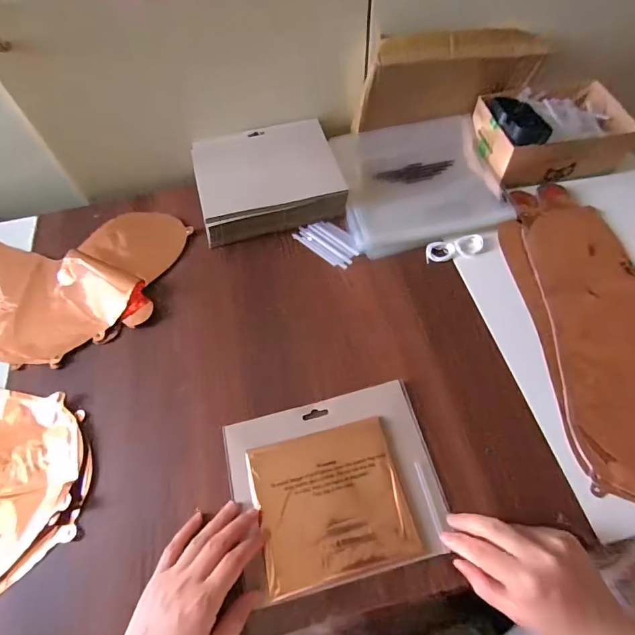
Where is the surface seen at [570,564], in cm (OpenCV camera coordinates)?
(18.6, 18.2, 29.3)

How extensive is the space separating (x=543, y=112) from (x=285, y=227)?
39.3 centimetres

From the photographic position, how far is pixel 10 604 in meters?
0.35

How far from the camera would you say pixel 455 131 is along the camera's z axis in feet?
2.12

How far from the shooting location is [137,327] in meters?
0.49

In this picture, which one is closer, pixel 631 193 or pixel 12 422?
pixel 12 422

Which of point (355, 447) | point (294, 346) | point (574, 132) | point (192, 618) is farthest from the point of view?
point (574, 132)

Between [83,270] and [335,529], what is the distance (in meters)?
0.44

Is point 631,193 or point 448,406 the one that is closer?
point 448,406

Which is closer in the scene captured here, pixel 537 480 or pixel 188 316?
pixel 537 480

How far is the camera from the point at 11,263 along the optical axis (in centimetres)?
55.9

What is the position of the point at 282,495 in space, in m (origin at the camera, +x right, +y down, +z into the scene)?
(-0.034, 0.171, 0.382)

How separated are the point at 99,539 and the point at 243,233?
38.1 centimetres

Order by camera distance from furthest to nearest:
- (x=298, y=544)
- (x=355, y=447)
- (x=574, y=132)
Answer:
(x=574, y=132) → (x=355, y=447) → (x=298, y=544)

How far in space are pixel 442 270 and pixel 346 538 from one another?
333 mm

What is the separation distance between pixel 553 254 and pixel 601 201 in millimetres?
181

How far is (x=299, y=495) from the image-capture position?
0.38 metres

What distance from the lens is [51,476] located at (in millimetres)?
393

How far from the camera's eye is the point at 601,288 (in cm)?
48.8

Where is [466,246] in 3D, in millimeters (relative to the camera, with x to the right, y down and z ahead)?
(196, -94, 526)

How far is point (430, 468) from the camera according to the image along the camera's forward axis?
38.9cm

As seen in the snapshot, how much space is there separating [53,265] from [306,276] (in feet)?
1.14

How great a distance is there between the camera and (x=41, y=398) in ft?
1.43
